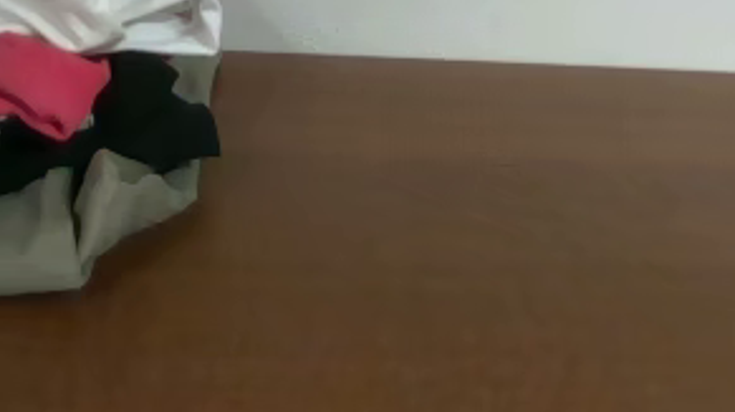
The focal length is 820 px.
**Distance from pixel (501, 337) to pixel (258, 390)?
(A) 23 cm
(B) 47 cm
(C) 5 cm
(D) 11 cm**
(D) 11 cm

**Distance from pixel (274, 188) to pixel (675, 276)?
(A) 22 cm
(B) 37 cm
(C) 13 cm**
(A) 22 cm

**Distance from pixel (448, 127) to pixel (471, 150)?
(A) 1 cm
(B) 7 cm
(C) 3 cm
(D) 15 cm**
(C) 3 cm

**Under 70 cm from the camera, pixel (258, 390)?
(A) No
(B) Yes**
(B) Yes

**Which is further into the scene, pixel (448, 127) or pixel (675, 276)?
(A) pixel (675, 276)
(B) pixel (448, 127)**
(B) pixel (448, 127)

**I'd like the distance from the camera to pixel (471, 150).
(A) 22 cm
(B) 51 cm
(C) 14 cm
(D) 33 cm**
(B) 51 cm

